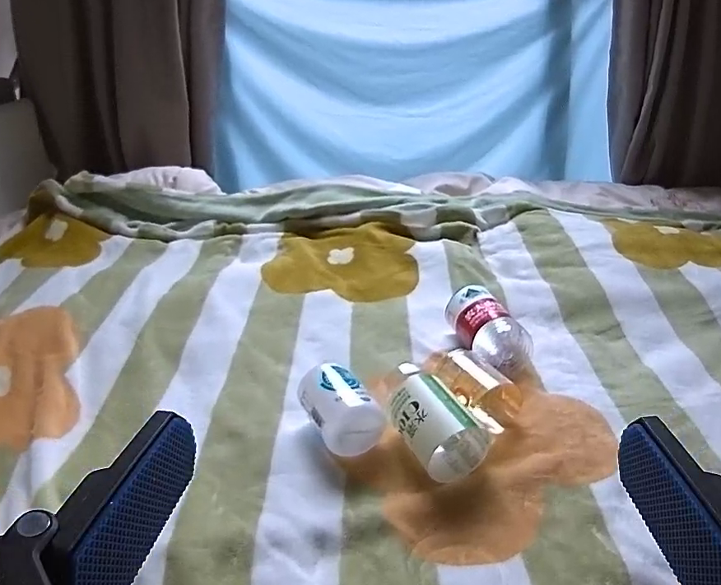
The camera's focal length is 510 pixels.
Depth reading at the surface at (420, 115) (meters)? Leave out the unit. 1.258
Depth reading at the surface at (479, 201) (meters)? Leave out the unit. 0.987
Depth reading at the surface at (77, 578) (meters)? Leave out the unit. 0.067
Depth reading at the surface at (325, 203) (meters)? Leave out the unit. 0.948
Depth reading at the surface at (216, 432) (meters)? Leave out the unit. 0.507
